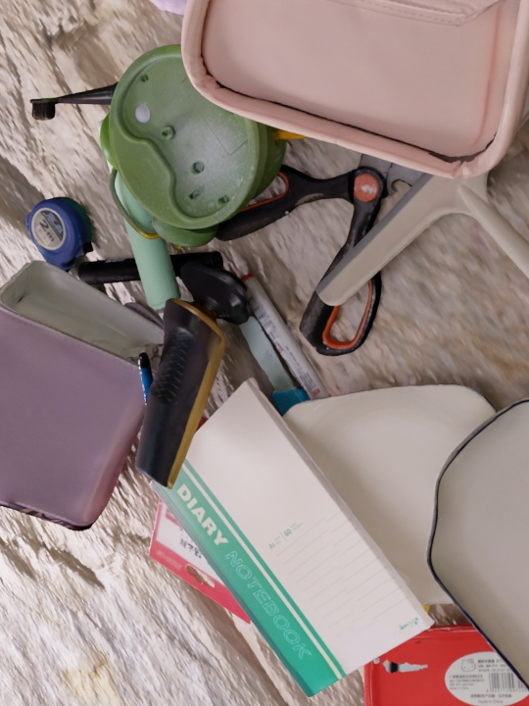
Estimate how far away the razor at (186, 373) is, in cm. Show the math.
Edge pixels: (225, 269), (137, 467)
Actual size across the line of sight: about 15.7 cm
Size in pixels = sqrt((225 - 137)^2 + (467 - 269)^2) = 217 px
Focal length: about 900 px
Distance from the camera = focal length * actual size / size in pixels = 900 * 15.7 / 217 = 65.1 cm
